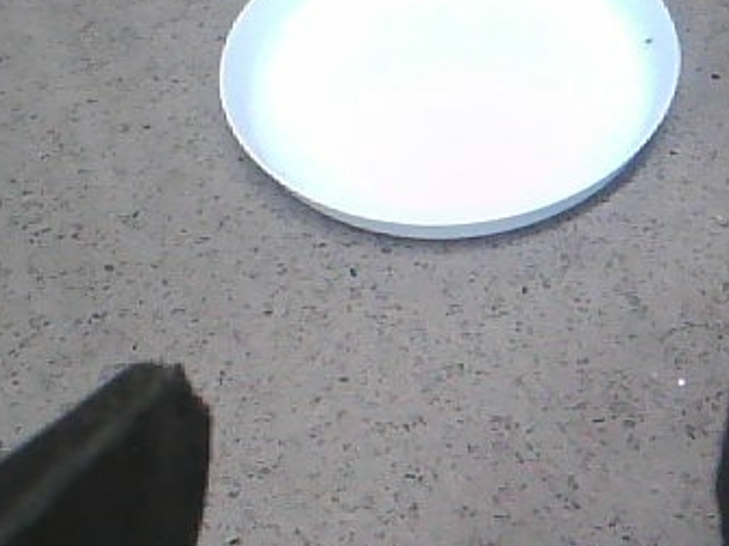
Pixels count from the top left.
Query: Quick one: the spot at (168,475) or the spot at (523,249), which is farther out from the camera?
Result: The spot at (523,249)
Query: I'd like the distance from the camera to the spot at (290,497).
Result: 33.8 cm
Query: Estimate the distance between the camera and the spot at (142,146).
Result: 44.0 cm
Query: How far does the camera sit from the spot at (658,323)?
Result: 35.8 cm
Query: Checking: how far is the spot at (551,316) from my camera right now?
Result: 36.4 cm
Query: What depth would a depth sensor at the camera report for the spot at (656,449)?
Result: 33.1 cm
